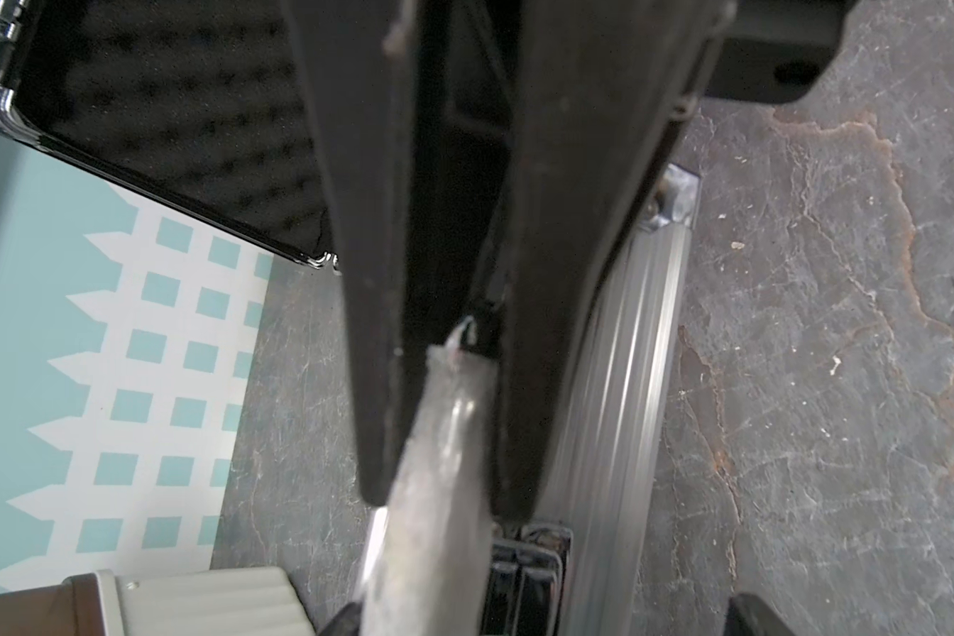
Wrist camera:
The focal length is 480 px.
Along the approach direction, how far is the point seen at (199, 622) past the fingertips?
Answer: ~15.1 centimetres
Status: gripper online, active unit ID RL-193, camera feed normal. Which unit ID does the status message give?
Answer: RL-193
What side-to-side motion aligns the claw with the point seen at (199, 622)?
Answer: Left 24.0 centimetres
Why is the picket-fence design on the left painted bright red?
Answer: The picket-fence design is actually white, on a teal background.
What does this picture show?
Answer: It is a close-up of two dark gripper fingers around a pale, shiny, slightly see-through object, above a grey stone-like surface.
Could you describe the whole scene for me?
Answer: Two dark gripper fingers reach down from the top of the view, with a whitish, glossy object between them. Behind them is a grey, stone-patterned surface with rusty veins, along with a long clear or silvery ridged object and a glossy black panel. On the left are a teal area with a white picket-fence design and, in the lower corner, a cream and brown object.
